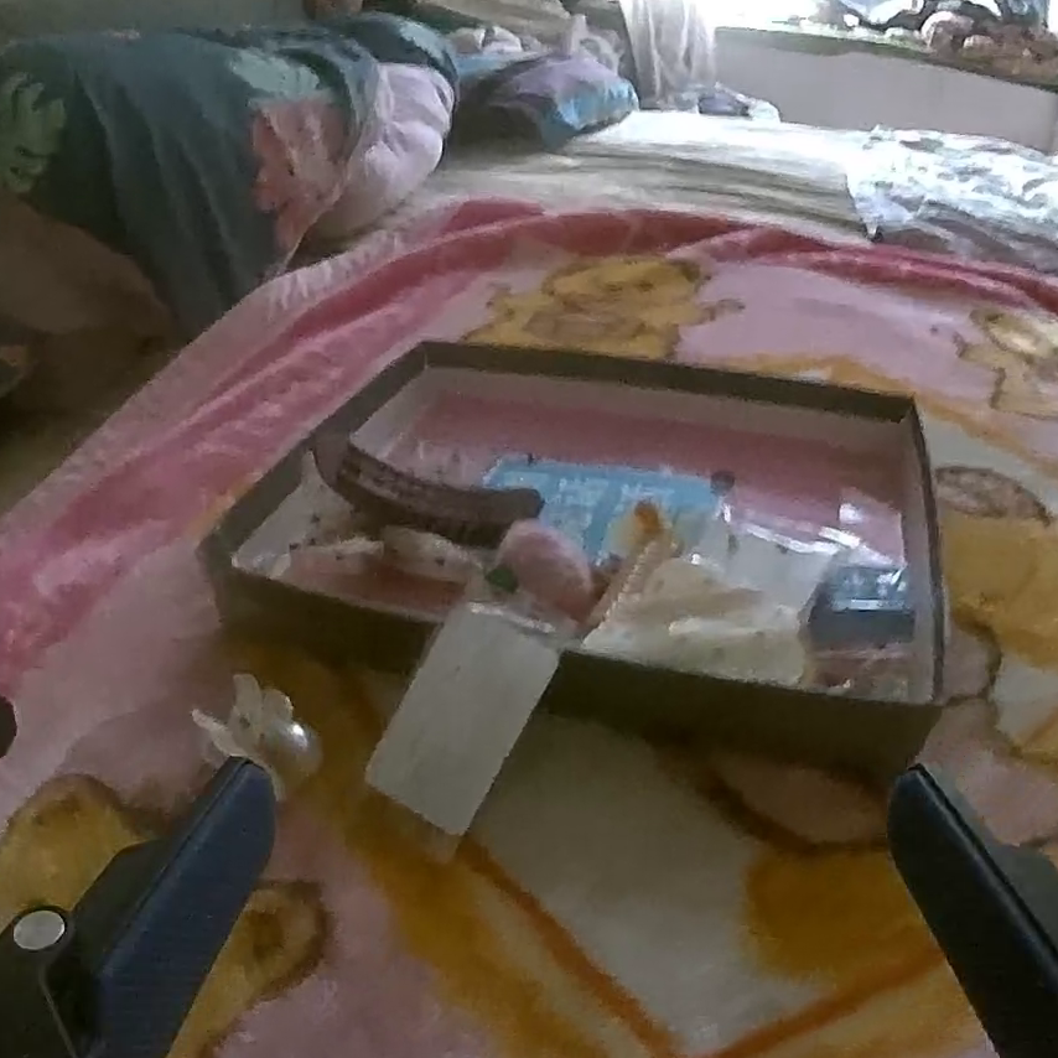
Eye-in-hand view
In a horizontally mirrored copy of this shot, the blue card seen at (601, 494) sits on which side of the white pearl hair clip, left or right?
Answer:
left
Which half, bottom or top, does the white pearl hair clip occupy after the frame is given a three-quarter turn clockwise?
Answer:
bottom
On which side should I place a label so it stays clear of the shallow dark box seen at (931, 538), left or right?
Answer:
left
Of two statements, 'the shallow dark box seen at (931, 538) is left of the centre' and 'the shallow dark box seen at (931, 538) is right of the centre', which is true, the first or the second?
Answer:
the second
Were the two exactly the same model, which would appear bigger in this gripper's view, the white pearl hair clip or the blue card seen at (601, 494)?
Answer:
the white pearl hair clip
